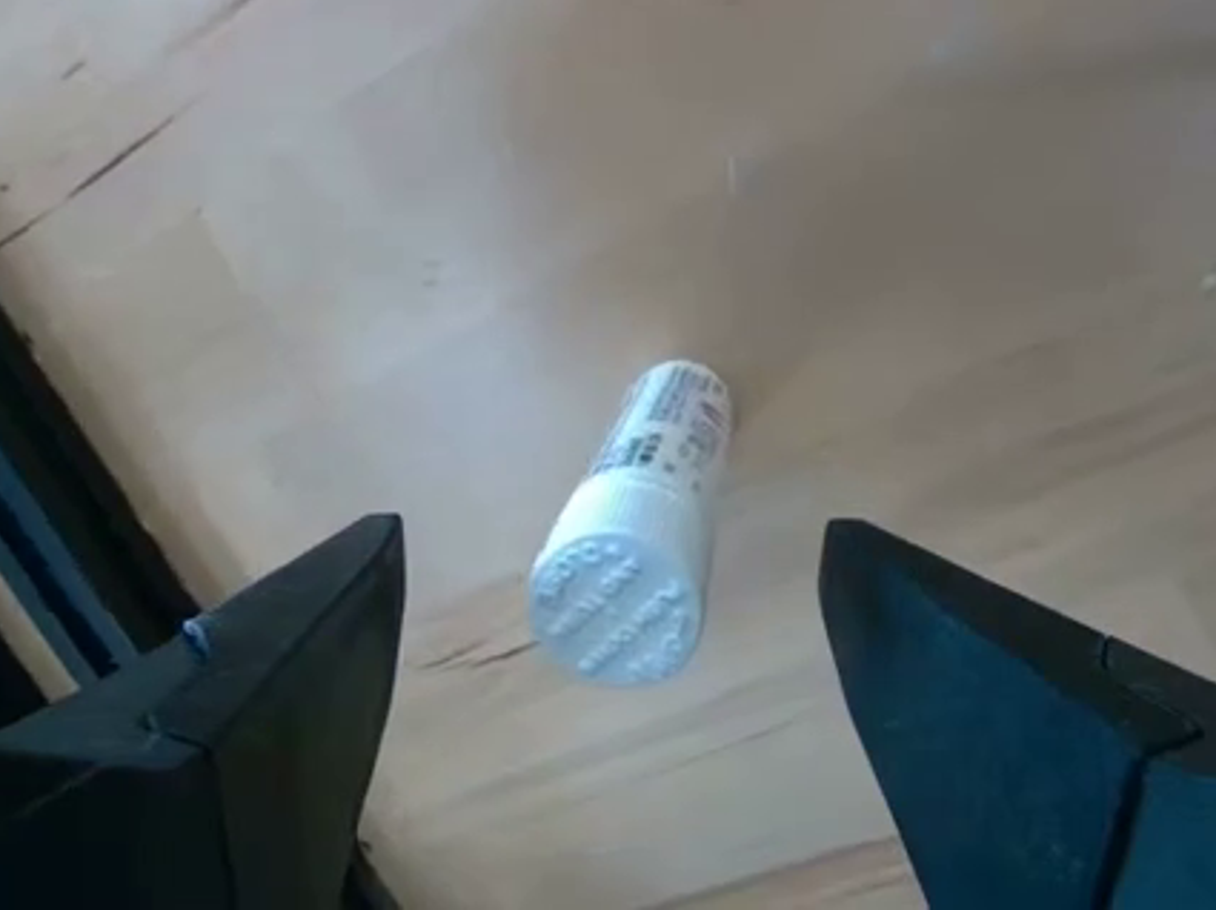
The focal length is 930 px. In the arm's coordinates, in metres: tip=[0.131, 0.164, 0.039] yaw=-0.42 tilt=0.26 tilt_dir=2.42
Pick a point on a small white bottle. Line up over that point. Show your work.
Small white bottle: pixel (636, 545)
Going straight down, the gripper lands at: (632, 564)
Offset right in the image ≈ 0.002 m
Offset up in the image ≈ 0.008 m
Image right, in the arm's axes = (cos(yaw), sin(yaw)) = (cos(-0.42), sin(-0.42)) = (0.913, -0.408)
Image up, in the arm's axes = (-sin(yaw), cos(yaw)) = (0.408, 0.913)
Move = offset right × image right + offset up × image up = 0.002 × (0.913, -0.408) + 0.008 × (0.408, 0.913) = (0.005, 0.006) m
Target = tip + move = (0.131, 0.164) + (0.005, 0.006) = (0.136, 0.170) m
Distance to move = √(0.005² + 0.006²) = 0.008 m
Already lined up (within 0.02 m)? 0.008 < 0.02, so yes
